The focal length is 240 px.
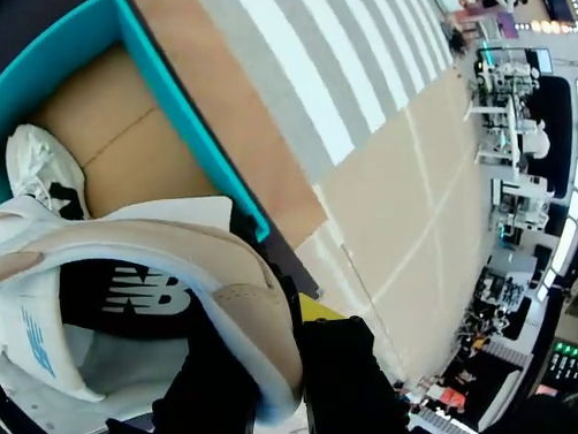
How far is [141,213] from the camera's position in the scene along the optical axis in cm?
11.0

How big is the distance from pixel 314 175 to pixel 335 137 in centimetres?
29.0

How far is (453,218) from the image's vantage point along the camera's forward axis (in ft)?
9.168

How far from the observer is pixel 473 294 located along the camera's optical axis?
4749mm

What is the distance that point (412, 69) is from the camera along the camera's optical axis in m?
1.784

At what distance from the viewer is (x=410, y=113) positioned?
1.848m

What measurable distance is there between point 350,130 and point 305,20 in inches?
31.86

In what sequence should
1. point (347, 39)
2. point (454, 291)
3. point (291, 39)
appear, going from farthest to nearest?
point (454, 291)
point (347, 39)
point (291, 39)

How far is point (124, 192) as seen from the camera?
306 mm

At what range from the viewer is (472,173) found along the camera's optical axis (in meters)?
3.028

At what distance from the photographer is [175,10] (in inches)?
9.37

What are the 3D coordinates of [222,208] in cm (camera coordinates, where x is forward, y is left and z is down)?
(13.1, 3.7, -0.4)

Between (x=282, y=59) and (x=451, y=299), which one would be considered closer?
(x=282, y=59)

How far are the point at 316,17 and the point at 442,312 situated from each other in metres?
4.657

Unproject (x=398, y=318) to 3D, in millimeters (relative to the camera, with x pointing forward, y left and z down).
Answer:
(2519, -1316, 1221)

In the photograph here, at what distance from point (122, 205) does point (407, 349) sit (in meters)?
4.035

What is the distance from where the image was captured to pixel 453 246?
9.873 feet

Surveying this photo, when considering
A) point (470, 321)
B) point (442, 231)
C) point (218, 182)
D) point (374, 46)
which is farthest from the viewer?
point (470, 321)

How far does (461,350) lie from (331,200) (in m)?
7.148

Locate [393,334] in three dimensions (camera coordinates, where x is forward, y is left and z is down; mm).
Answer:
(2574, -1297, 1469)

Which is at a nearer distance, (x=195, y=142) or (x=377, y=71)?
(x=195, y=142)

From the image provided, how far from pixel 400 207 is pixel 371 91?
1020mm
